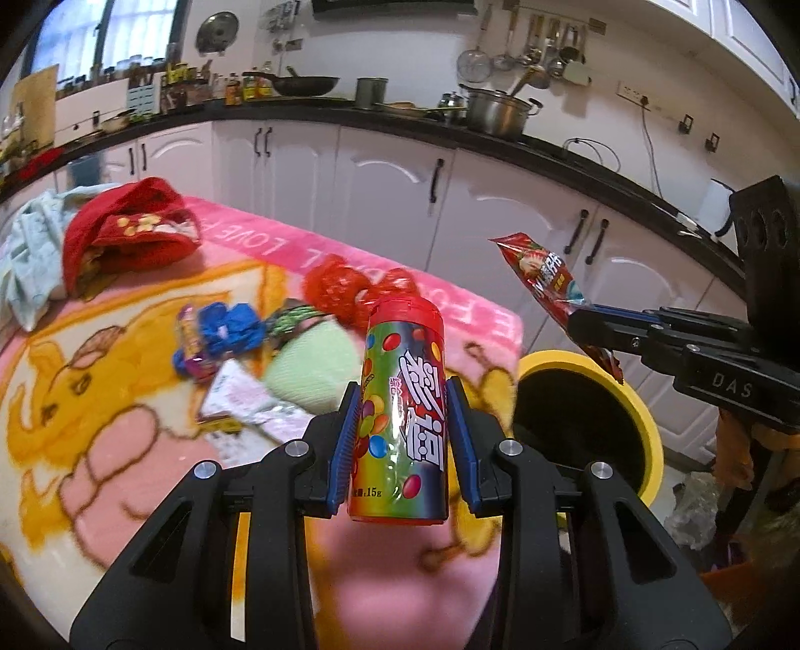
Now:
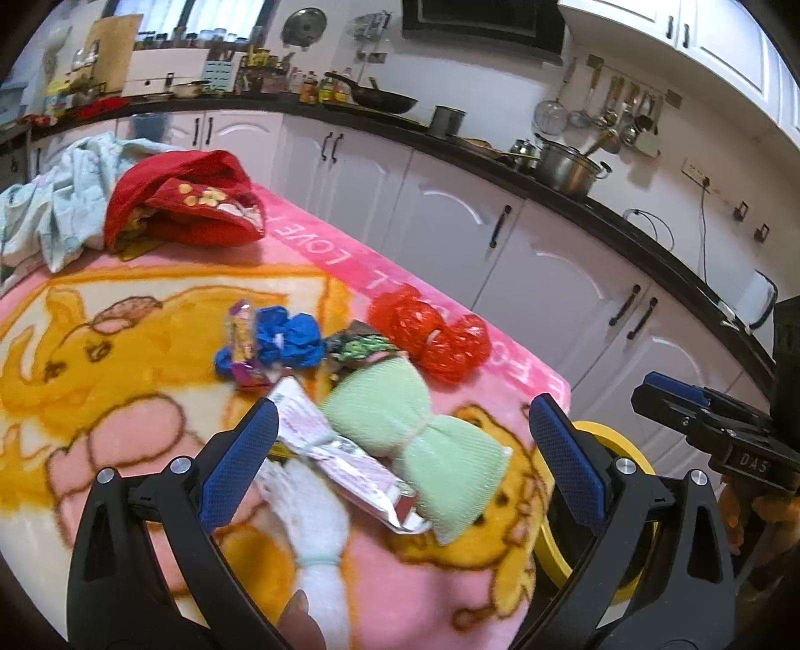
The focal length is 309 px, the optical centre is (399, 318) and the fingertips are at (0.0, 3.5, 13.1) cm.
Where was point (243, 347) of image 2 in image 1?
[191, 344]
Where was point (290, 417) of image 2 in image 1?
[235, 392]
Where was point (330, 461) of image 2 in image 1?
[269, 422]
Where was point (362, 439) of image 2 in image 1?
[299, 400]
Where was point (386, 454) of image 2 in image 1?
[324, 410]
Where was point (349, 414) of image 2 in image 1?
[285, 379]
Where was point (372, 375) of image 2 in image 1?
[302, 342]
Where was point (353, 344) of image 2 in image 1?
[282, 319]
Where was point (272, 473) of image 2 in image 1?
[227, 444]
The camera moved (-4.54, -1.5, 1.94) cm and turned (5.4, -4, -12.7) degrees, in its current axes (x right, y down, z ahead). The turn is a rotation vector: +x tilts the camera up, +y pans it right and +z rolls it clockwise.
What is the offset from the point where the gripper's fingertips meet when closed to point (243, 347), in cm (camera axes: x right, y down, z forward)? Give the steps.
Same point in image 1: (191, 344)
Lens distortion: too large to triangulate
Depth by eye ~ 19.8 cm
Right of the camera ~ -11.0 cm
Down from the camera ~ 2.1 cm
From the fingertips = (right, down, depth) - fingertips = (-11.0, 2.1, 19.8) - (0.0, 3.5, 13.1) = (-11.0, -1.4, 6.7) cm
If I closed now, would that point be between the fingertips? no
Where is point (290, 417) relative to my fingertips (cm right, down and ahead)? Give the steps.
Same point in image 1: (235, 392)
Lens distortion: too large to triangulate
Depth by eye ~ 16.7 cm
Right of the camera ~ -6.4 cm
Down from the camera ~ 5.9 cm
From the fingertips = (right, down, depth) - fingertips = (-6.4, 5.9, 16.7) - (0.0, 3.5, 13.1) = (-6.4, 2.4, 3.6) cm
If I closed now, would that point be between the fingertips? no
